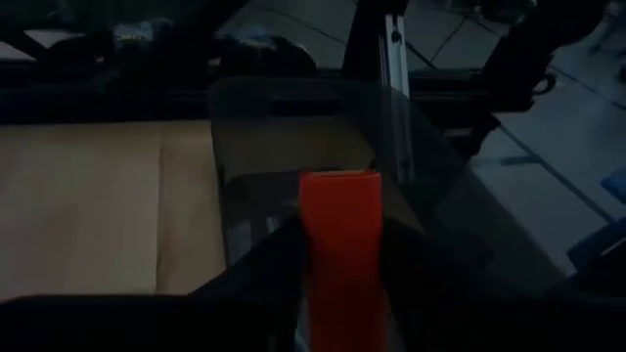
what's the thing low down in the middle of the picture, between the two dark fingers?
a red rectangular bar
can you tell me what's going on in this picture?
in a dimly lit scene, a red bar sits between dark gripper fingers in front of a see-through plastic bin, with a flat tan surface on the left and a tiled floor behind.
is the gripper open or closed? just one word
closed
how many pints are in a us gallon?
8 pints
Along the viewing direction, how far away is the red bar near (340, 225)?
93 mm
